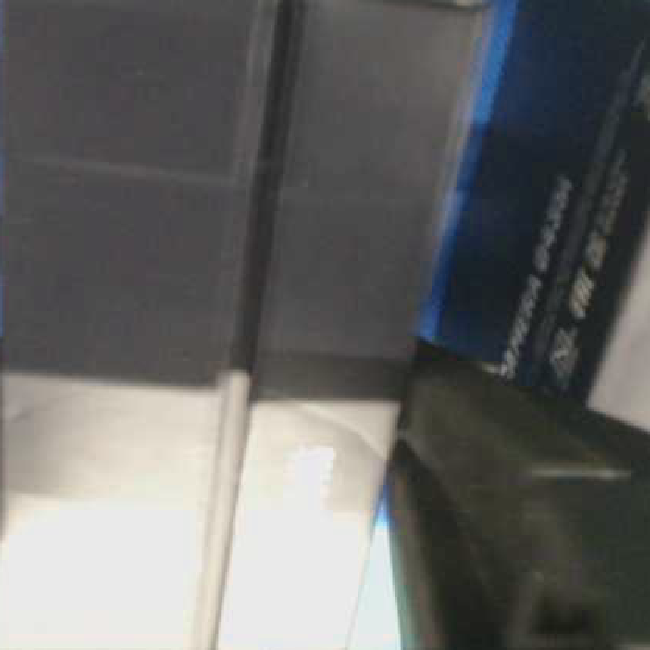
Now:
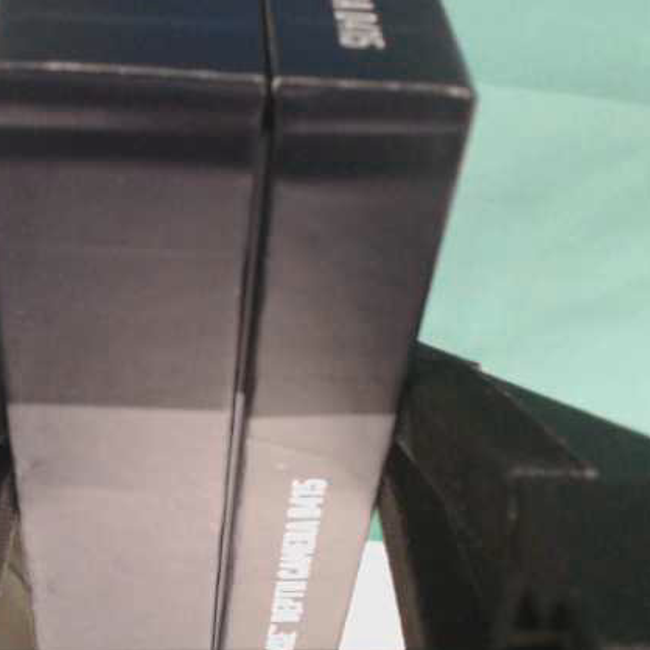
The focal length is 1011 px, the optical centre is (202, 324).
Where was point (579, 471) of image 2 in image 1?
on the gripper
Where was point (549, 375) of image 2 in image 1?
out of view
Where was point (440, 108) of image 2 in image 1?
moved
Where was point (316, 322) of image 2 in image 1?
moved
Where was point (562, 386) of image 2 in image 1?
out of view
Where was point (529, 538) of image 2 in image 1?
on the gripper
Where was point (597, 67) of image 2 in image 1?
out of view
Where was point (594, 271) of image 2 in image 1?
out of view
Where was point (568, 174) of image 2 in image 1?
out of view
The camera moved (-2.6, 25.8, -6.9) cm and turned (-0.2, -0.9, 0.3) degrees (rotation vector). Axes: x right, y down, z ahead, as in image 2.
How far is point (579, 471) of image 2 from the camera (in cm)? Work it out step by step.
In image 1: it moves with the camera, so can't triangulate
Depth by eye ≈ 9.4 cm
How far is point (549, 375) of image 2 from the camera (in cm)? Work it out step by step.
In image 1: out of view, so can't triangulate
Depth by eye ≈ 46.9 cm
